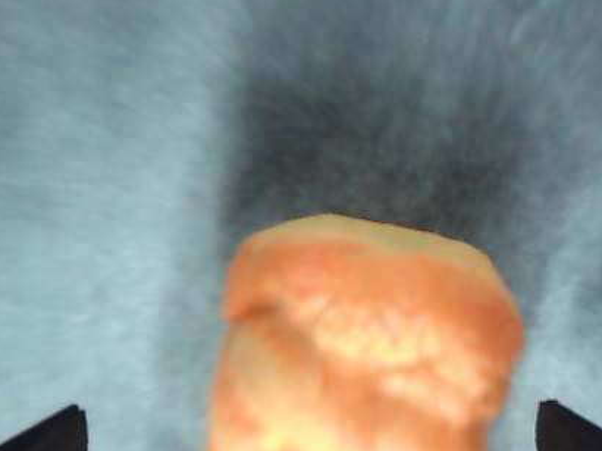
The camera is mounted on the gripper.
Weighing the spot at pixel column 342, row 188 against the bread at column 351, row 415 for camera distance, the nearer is the bread at column 351, row 415.
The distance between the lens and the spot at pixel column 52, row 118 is 6.3 inches.
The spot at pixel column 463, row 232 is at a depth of 5.7 inches.
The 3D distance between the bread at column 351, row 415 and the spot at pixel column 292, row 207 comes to 2.4 inches.
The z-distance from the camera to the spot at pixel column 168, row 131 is 6.1 inches.
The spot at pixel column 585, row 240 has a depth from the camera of 5.5 inches.
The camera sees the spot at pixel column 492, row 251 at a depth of 5.7 inches.
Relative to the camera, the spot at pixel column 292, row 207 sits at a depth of 6.0 inches.
